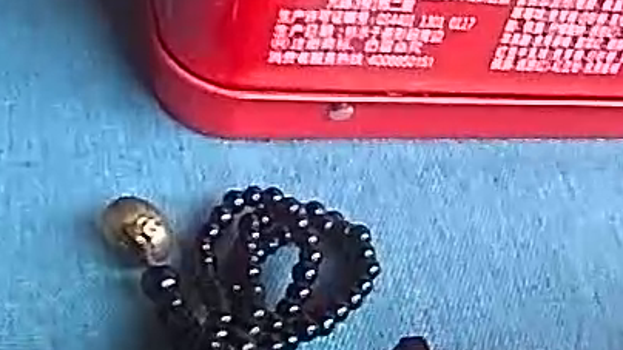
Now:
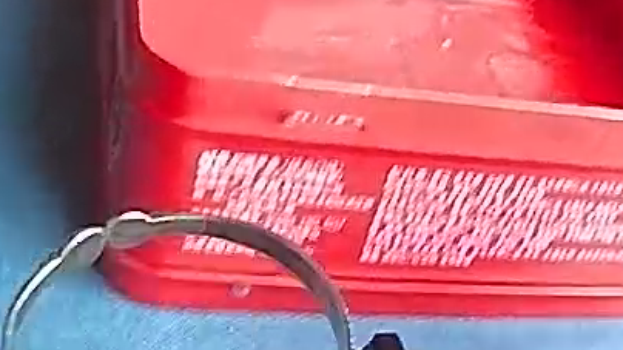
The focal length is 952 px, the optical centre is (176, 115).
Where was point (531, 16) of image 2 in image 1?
out of view
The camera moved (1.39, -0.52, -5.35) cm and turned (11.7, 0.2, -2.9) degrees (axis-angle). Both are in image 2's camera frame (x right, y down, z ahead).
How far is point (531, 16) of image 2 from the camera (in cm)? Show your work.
Match in image 1: out of view, so can't triangulate
Depth ≈ 41.0 cm
